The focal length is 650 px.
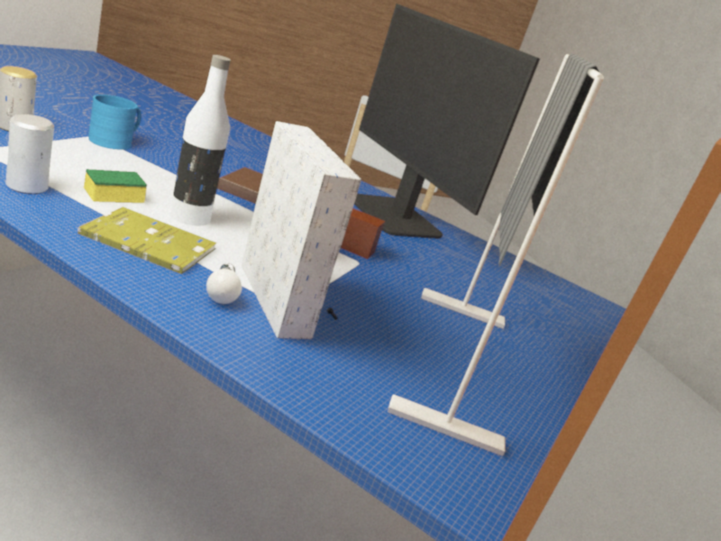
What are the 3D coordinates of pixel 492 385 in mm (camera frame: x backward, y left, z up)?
(-1001, -204, -178)

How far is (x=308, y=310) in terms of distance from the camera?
935 millimetres

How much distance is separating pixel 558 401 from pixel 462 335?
0.634ft

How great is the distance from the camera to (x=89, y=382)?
1917 mm

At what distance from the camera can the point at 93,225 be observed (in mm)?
1053

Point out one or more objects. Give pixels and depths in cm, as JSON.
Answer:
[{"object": "bulb", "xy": [224, 284], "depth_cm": 95.1}, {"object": "can", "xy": [16, 94], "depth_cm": 130.2}, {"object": "box", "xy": [297, 229], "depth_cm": 89.8}]

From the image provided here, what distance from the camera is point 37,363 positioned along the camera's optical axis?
1.923m

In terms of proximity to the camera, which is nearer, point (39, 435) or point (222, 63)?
point (222, 63)

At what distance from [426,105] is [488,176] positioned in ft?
0.894

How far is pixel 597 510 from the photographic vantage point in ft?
6.830

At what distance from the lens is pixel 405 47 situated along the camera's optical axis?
154.2 cm

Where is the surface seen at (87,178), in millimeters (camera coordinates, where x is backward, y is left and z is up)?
(-1172, 494, 167)

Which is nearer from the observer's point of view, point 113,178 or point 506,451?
point 506,451

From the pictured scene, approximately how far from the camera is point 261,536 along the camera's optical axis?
160.9cm

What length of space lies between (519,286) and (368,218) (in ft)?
1.239

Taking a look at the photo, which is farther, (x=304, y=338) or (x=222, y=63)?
(x=222, y=63)

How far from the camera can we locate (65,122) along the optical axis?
1487 mm

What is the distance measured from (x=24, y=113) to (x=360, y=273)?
30.34 inches
